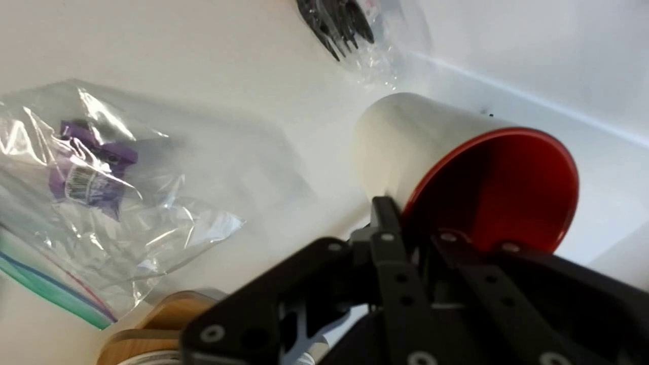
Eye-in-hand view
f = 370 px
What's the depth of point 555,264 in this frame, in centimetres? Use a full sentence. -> The camera sees point 555,264 at a depth of 11.2 centimetres.
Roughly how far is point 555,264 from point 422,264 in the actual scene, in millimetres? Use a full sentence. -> The Euclidean distance from point 555,264 to point 422,264 measures 42 millimetres.
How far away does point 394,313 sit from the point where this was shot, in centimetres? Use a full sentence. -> Point 394,313 lies at roughly 8.4 centimetres from the camera.
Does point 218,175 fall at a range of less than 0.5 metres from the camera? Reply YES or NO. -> YES
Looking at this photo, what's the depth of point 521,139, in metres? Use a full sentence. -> The distance between the lens and point 521,139 is 0.170 metres.
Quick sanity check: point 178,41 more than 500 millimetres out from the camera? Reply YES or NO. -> NO
